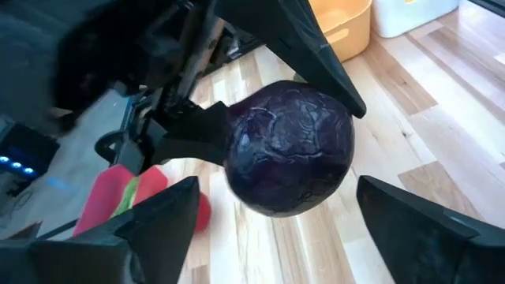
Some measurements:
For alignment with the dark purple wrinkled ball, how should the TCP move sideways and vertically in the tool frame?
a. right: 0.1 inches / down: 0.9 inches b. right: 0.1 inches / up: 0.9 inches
b
